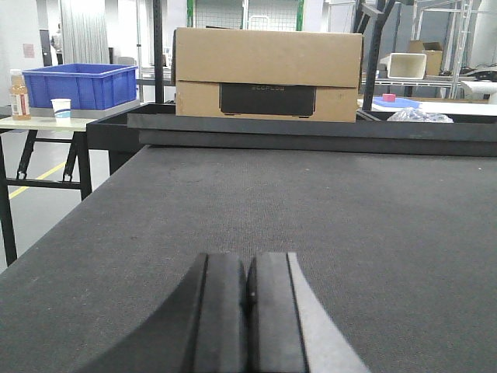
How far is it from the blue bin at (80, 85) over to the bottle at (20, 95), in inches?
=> About 8.3 inches, straight-line.
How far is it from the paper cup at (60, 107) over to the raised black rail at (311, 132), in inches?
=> About 36.5 inches, straight-line.
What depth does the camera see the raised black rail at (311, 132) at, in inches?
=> Depth: 37.0 inches.
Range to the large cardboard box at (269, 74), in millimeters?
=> Around 930 millimeters.
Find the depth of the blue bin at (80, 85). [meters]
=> Its depth is about 1.434 meters.
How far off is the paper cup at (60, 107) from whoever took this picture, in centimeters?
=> 137.2 centimeters.
